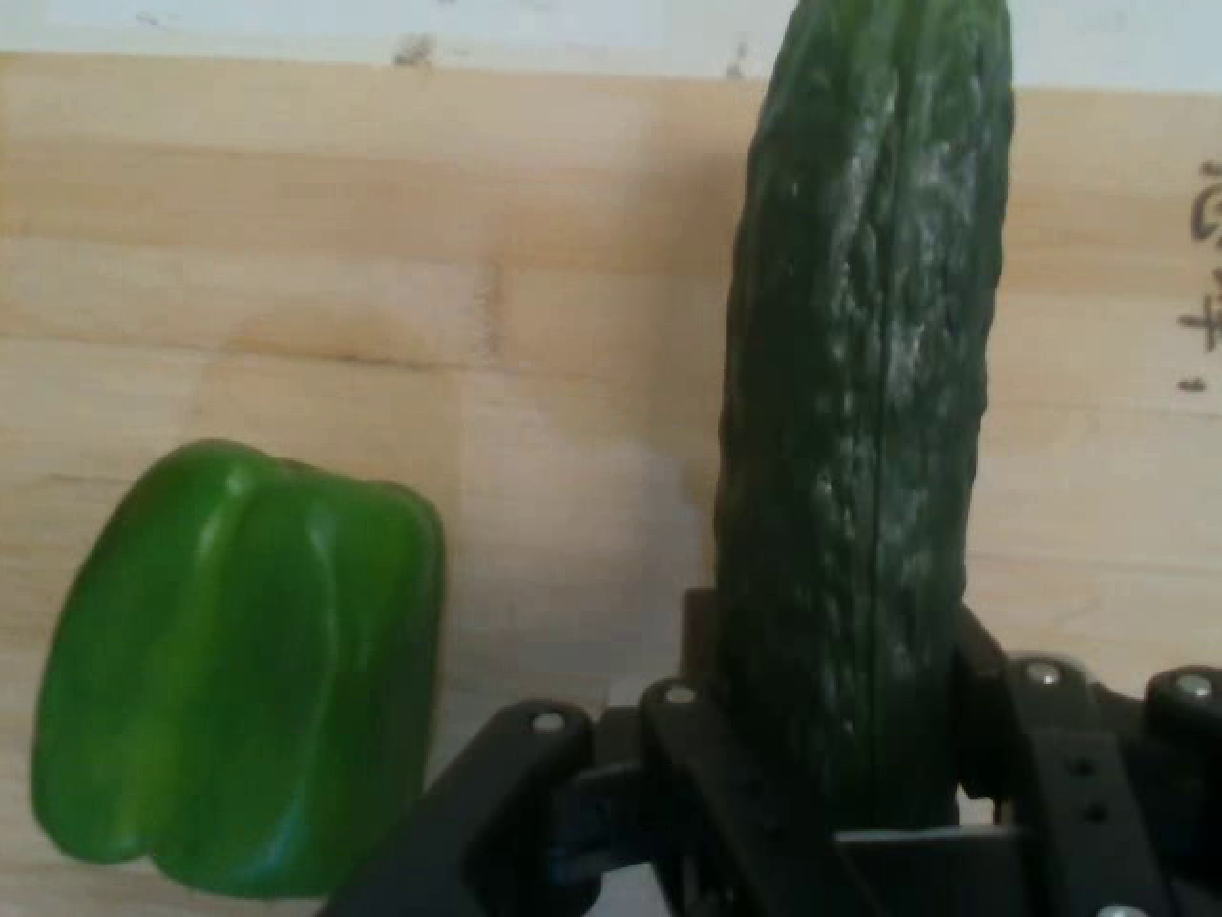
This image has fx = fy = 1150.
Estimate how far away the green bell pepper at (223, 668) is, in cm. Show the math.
True size ≈ 6.9 cm
Edge pixels: (57, 627), (430, 720)
Apparent size = sqrt((430 - 57)^2 + (720 - 627)^2) = 384 px
Depth = focal length * true size / apparent size = 1150 * 6.9 / 384 = 20.7 cm
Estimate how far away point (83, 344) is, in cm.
27.2
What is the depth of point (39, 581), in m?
0.269
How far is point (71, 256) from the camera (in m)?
0.274
